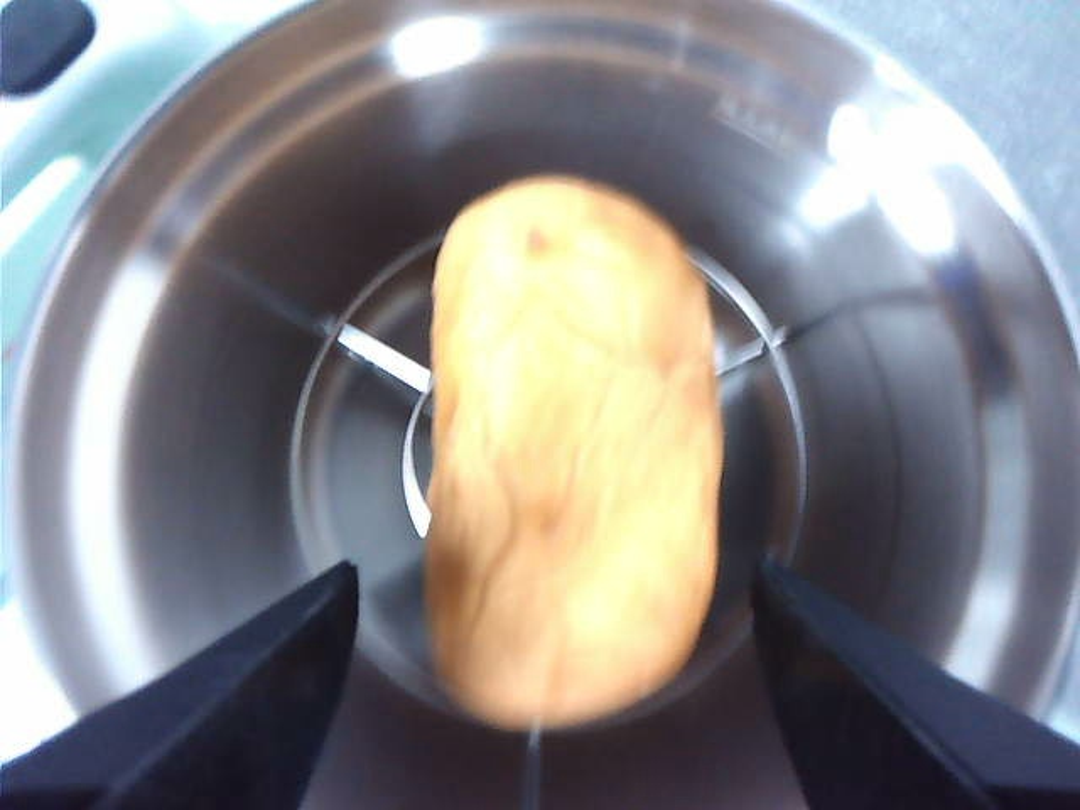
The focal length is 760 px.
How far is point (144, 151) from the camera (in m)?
0.124
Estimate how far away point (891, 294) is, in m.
0.142
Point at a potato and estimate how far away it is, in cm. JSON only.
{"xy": [572, 508], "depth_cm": 11.1}
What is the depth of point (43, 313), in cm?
11.4
